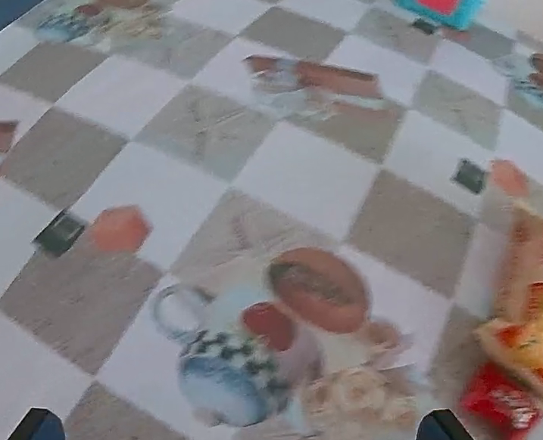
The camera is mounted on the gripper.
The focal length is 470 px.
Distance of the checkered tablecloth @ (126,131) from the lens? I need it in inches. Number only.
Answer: 10.4
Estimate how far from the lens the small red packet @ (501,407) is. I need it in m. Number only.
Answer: 0.185
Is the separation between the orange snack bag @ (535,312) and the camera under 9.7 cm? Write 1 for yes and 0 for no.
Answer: 0
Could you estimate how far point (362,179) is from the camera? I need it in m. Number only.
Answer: 0.261
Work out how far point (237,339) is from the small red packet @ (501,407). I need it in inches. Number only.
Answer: 5.1
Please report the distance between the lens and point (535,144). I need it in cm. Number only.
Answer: 30.5
